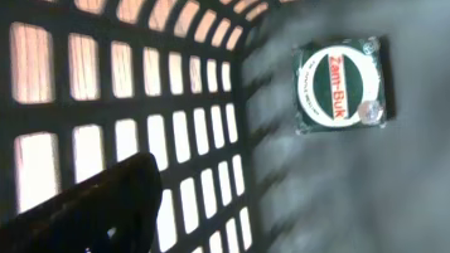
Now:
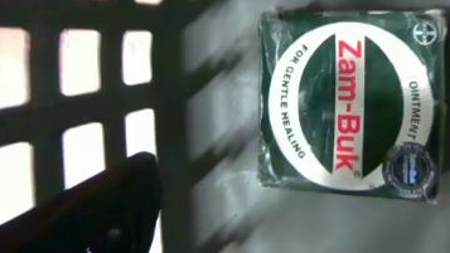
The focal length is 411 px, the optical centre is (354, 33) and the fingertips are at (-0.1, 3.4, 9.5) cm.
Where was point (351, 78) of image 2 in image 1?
[337, 73]
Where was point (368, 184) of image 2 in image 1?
[352, 122]
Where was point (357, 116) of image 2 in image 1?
[342, 91]
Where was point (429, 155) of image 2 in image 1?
[378, 103]
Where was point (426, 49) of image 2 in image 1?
[370, 55]
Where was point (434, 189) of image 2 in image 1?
[382, 119]
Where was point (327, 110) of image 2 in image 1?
[327, 90]
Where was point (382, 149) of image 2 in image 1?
[356, 104]
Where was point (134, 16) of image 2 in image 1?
[224, 56]
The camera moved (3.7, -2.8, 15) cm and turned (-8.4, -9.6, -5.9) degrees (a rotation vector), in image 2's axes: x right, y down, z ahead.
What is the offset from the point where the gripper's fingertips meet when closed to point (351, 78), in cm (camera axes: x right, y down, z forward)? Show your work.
Match in image 1: (337, 73)
Lens distortion: small
Without the rotation = (337, 73) rotated by (8.4, 9.6, 5.9) degrees = (405, 14)
Disparity in y = 14 - 78 = -64 px
Pixels from centre = 14 - 33 = -19 px
Depth = (focal length × move down - pixels from centre × move ahead) / disparity = (411 × (-2.8) - (-19) × 15) / (-64) = (-1150.8 - (-285)) / (-64) = -865.8 / (-64) = 13.5 cm
Right of the camera = (x - centre x) × depth / focal length = (351 - 354) × 13.5 / 411 = -0.1 cm
Down from the camera = (y - centre y) × depth / focal length = (78 - 33) × 13.5 / 411 = 1.5 cm
Offset = (right, down, depth) - fingertips = (-0.1, 1.5, 13.5) - (-0.1, 3.4, 9.5) = (0.0, -1.9, 4.0) cm
Between the fingers? no
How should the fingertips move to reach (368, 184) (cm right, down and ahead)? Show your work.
Match in image 1: (352, 122)
Lens distortion: small
Without the rotation = (352, 122) rotated by (8.4, 9.6, 5.9) degrees = (415, 64)
Disparity in y = 64 - 184 = -120 px
Pixels from centre = 64 - 33 = 31 px
Depth = (focal length × move down - pixels from centre × move ahead) / disparity = (411 × (-2.8) - 31 × 15) / (-120) = (-1150.8 - 465) / (-120) = -1615.8 / (-120) = 13.5 cm
Right of the camera = (x - centre x) × depth / focal length = (368 - 354) × 13.5 / 411 = 0.5 cm
Down from the camera = (y - centre y) × depth / focal length = (184 - 33) × 13.5 / 411 = 5.0 cm
Offset = (right, down, depth) - fingertips = (0.5, 5.0, 13.5) - (-0.1, 3.4, 9.5) = (0.6, 1.6, 4.0) cm
Between the fingers? no
